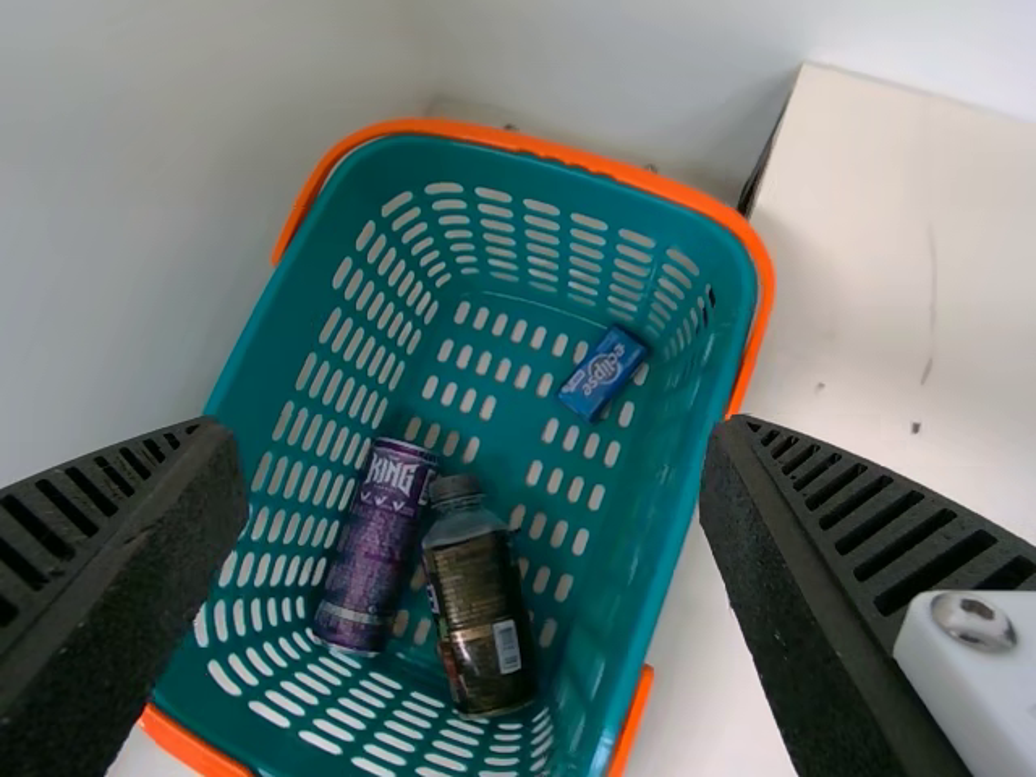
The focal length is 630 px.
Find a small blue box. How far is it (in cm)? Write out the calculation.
Pixel: (612, 360)
Endpoints: (572, 409), (633, 337)
Span in pixels = sqrt((633 - 572)^2 + (409 - 337)^2) = 94 px
Actual span: about 7.8 cm
Depth = focal length * actual span / span in pixels = 630 * 7.8 / 94 = 52.3 cm
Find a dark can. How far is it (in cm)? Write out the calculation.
Pixel: (379, 538)
Endpoints: (345, 649), (408, 444)
Span in pixels = sqrt((408 - 345)^2 + (649 - 444)^2) = 214 px
Actual span: about 15.0 cm
Depth = focal length * actual span / span in pixels = 630 * 15.0 / 214 = 44.2 cm
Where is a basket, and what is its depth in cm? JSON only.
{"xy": [462, 258], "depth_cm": 52.0}
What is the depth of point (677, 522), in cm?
30.5
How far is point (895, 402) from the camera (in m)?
0.37
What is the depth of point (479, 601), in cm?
43.3
